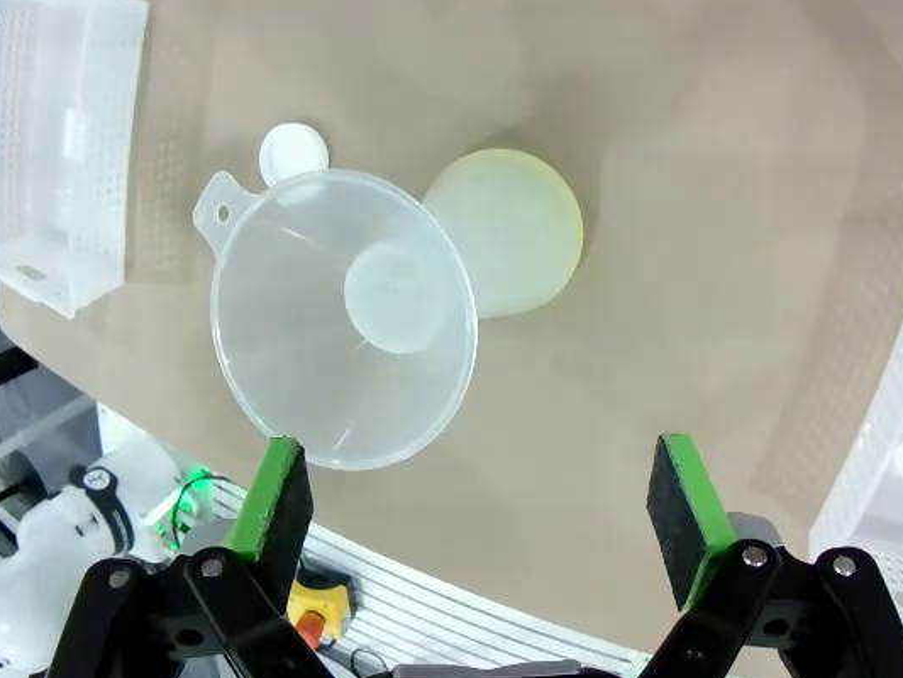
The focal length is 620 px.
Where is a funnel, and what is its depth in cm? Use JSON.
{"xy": [346, 317], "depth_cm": 25.1}
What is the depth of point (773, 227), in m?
0.334
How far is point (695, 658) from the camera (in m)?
0.076
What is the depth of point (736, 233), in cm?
34.3
